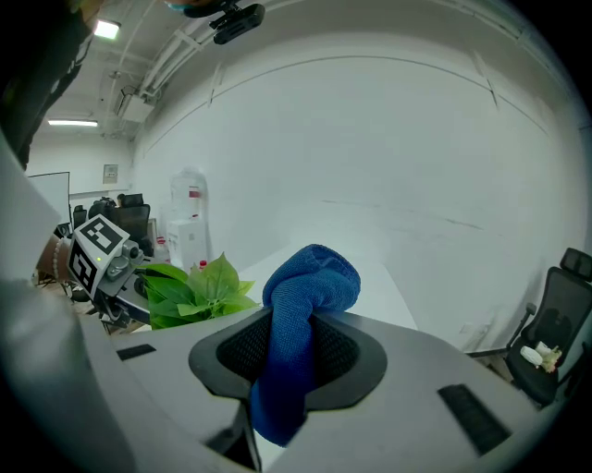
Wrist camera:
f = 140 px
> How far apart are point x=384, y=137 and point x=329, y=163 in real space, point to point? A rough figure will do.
Best guess: 0.35 metres.
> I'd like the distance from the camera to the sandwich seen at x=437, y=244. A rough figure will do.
I can't answer that: there isn't a sandwich in the photo.
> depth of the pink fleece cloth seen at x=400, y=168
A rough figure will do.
This image doesn't seem to have a pink fleece cloth in it.
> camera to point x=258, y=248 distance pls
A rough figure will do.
It's 1.03 metres away.
